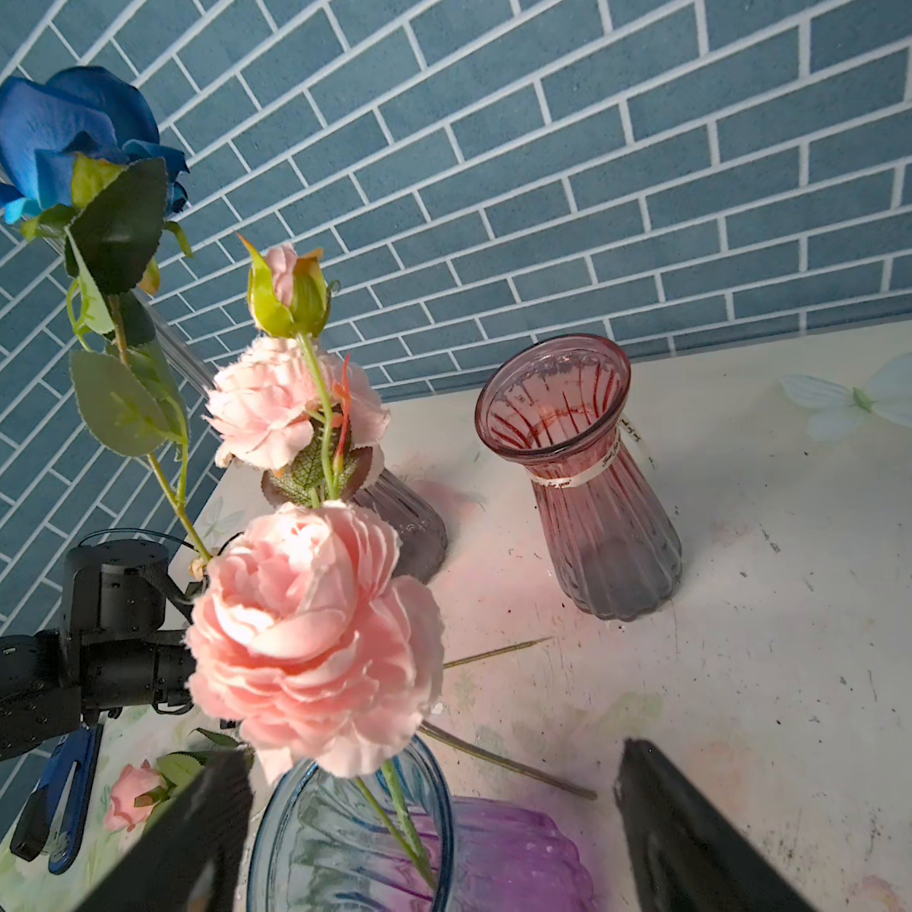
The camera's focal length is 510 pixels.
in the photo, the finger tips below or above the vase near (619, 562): Below.
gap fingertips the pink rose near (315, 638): 4.8 centimeters.
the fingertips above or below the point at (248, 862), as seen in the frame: Above.
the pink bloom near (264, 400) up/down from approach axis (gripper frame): Up: 2.4 centimeters.
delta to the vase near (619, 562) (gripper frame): Right: 14.8 centimeters, then down: 13.8 centimeters, then forward: 25.3 centimeters.
